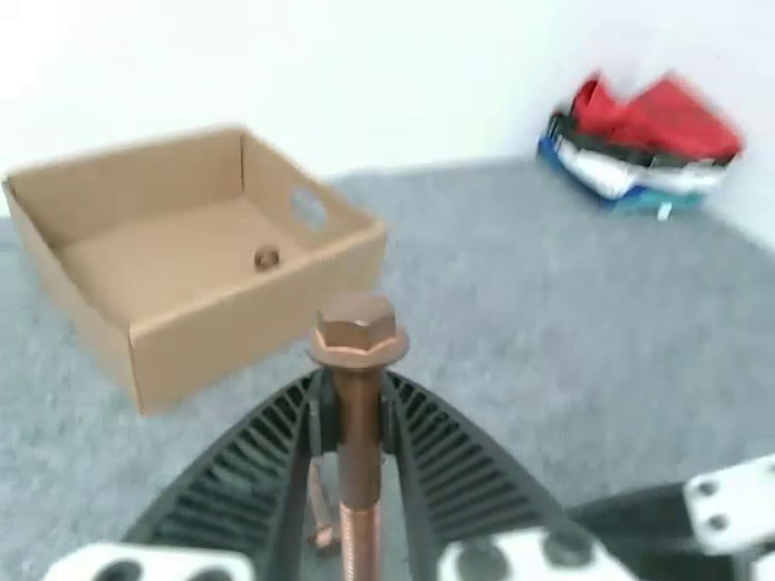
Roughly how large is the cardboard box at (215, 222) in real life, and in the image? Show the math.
Real size: about 20.0 cm
Edges: (61, 305), (304, 175)
Apparent size = sqrt((304 - 61)^2 + (305 - 175)^2) = 276 px
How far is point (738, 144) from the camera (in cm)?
63.5
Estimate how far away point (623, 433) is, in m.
0.379
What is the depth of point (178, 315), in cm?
29.5
